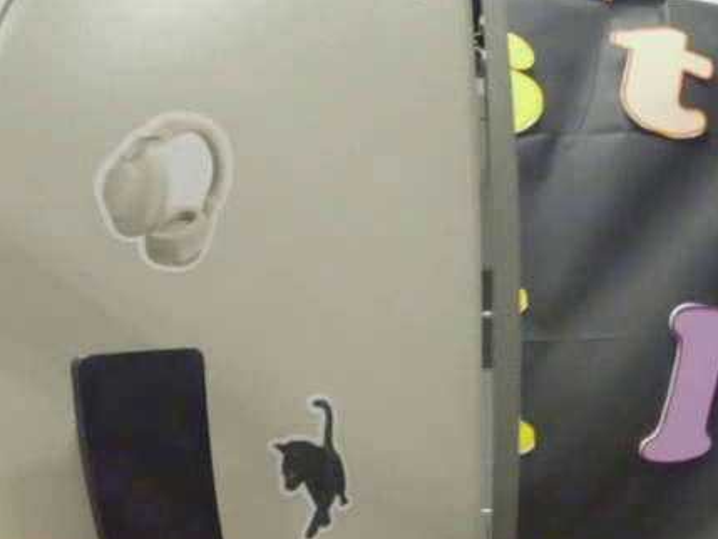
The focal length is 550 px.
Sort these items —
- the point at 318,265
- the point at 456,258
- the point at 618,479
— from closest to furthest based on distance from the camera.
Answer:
the point at 318,265 < the point at 456,258 < the point at 618,479

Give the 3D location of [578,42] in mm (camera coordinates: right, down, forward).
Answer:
(378, -500, 860)

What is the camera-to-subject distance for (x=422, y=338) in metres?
0.248

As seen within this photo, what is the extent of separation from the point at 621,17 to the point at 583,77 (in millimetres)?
206

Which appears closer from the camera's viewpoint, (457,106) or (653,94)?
(457,106)

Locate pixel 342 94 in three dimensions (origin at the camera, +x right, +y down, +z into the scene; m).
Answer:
(-0.009, -0.086, 0.221)

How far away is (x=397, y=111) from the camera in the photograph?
24.8 centimetres

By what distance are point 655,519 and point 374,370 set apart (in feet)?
2.562

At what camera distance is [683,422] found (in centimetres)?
70.7

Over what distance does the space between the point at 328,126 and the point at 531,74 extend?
79.2 cm

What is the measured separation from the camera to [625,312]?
0.762 m

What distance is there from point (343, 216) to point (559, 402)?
26.56 inches

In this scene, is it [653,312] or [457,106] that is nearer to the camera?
[457,106]

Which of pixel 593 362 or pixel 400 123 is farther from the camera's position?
pixel 593 362

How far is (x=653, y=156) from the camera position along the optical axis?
0.795 m

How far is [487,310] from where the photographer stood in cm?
28.6

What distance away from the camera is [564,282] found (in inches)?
31.18

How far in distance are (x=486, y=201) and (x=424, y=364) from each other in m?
0.112

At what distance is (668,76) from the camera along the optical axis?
808 mm

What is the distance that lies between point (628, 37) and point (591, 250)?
497 millimetres

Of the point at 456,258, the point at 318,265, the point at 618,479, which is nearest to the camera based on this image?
the point at 318,265

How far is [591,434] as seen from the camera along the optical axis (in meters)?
0.739

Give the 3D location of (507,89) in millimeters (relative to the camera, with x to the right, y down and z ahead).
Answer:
(84, -127, 300)
